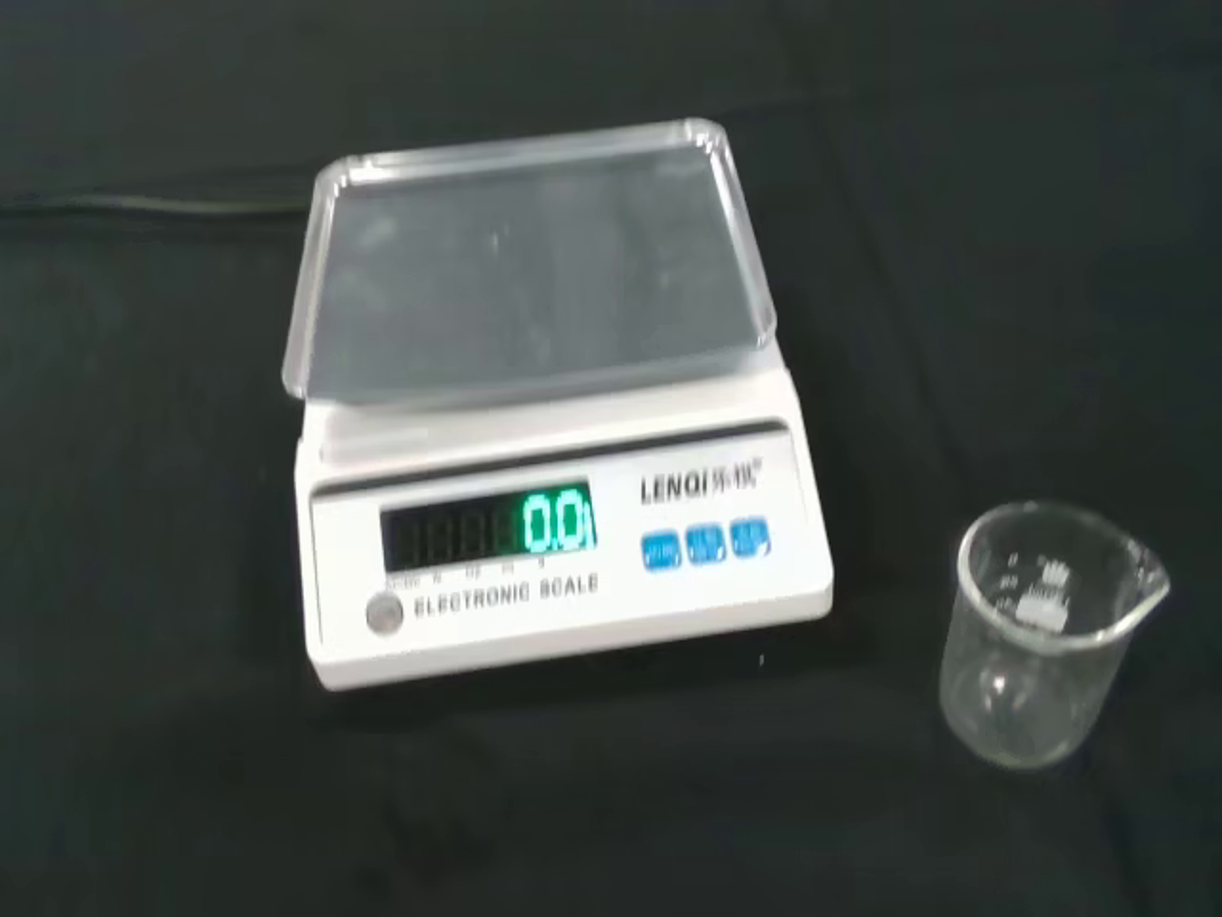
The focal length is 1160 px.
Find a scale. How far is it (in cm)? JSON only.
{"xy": [545, 404], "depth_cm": 44.0}
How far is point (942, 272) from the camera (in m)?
0.559
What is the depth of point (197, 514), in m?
0.489
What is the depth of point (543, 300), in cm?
46.1
